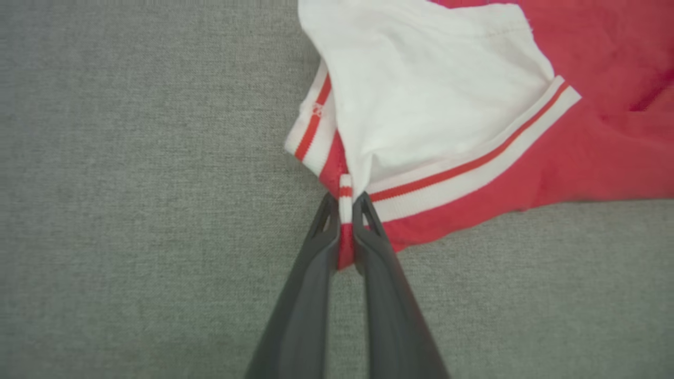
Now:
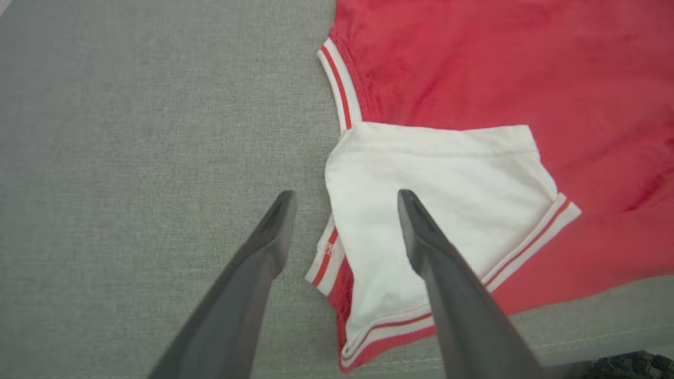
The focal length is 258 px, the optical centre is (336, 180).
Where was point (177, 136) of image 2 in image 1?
[106, 202]
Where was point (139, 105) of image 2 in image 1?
[54, 151]
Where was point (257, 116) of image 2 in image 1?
[221, 175]
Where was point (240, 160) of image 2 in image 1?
[196, 242]
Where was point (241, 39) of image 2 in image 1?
[200, 54]
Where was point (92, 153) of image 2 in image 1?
out of view
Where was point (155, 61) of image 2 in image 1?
[76, 84]
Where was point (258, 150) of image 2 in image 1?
[222, 227]
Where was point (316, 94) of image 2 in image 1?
hidden
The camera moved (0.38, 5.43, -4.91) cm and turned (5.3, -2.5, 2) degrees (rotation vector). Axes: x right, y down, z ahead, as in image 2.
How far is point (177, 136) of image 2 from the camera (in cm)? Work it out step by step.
Same point in image 1: (106, 202)
Lens distortion: small
With the camera's turn undone = (106, 202) rotated by (-5.3, 2.5, -2) degrees = (124, 233)
Disparity in y = 233 - 136 = 97 px
Pixels from centre = 233 - 180 = 53 px
Depth = (focal length · move down - pixels from centre · move ahead) / disparity = (258 · 5.43 - 53 · (-4.91)) / 97 = (1400.94 - (-260.23)) / 97 = 1661.17 / 97 = 17.1 cm
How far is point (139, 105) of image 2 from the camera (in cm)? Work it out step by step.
Same point in image 1: (54, 151)
Lens distortion: too large to triangulate
Depth by eye ≈ 17.4 cm
